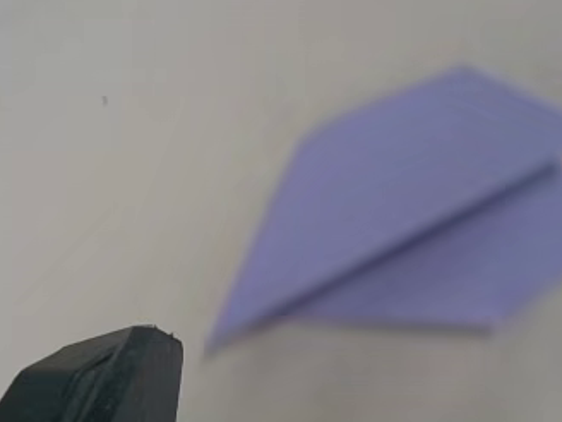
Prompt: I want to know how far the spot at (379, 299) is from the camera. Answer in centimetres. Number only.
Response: 21.1

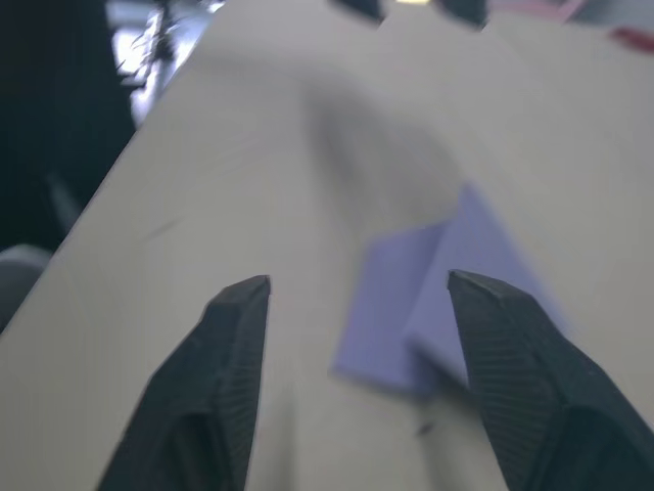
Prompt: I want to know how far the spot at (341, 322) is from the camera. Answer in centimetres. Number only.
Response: 18.1

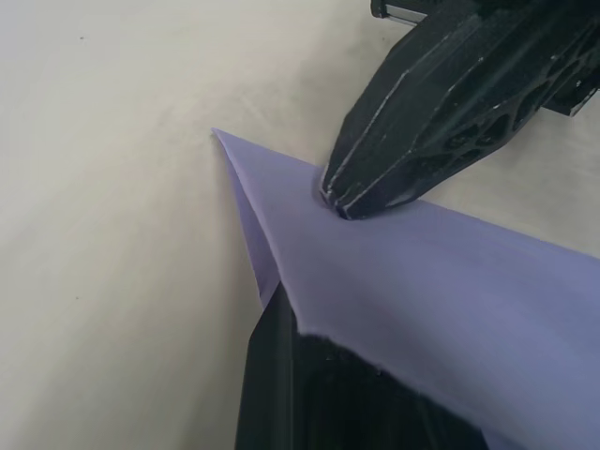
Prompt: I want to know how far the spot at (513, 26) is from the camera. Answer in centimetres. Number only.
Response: 6.6

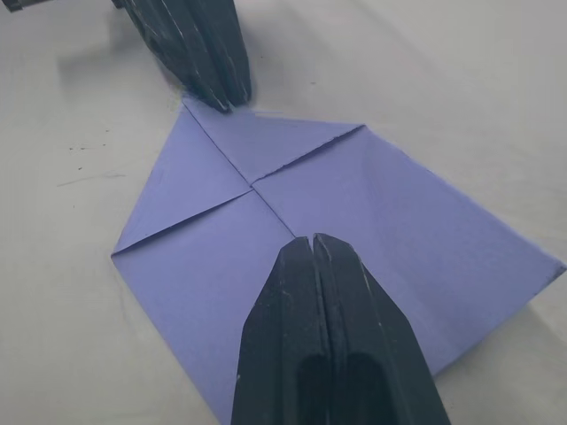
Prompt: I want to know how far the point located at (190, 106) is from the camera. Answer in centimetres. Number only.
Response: 14.3

